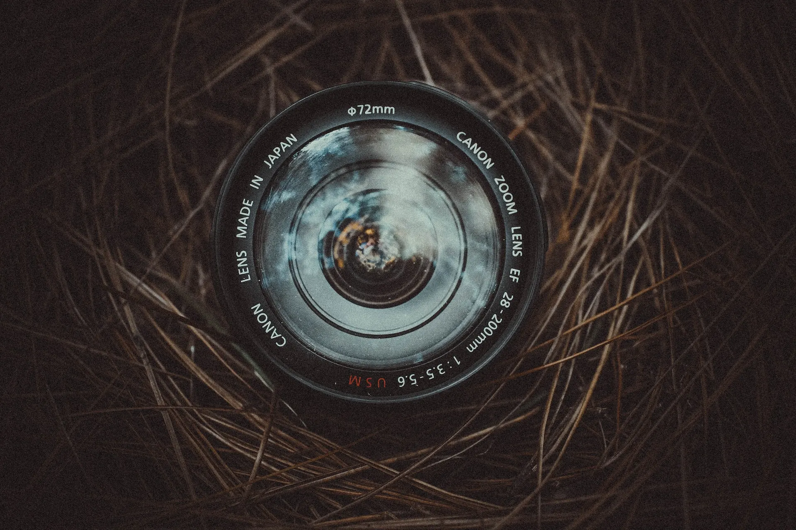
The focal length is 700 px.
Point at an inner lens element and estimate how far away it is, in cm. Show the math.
Pixel: (379, 245)
Endpoints: (295, 154), (462, 335)
Apparent size = sqrt((462 - 295)^2 + (335 - 154)^2) = 246 px
True size ≈ 5.8 cm
Distance = focal length * true size / apparent size = 700 * 5.8 / 246 = 16.5 cm
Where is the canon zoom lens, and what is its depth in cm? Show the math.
Pixel: (378, 242)
Endpoints: (216, 268), (543, 215)
Apparent size = sqrt((543 - 216)^2 + (268 - 215)^2) = 331 px
True size ≈ 7.6 cm
Distance = focal length * true size / apparent size = 700 * 7.6 / 331 = 16.1 cm
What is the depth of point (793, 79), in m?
0.171
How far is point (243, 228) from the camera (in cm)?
15.5
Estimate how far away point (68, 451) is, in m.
0.161
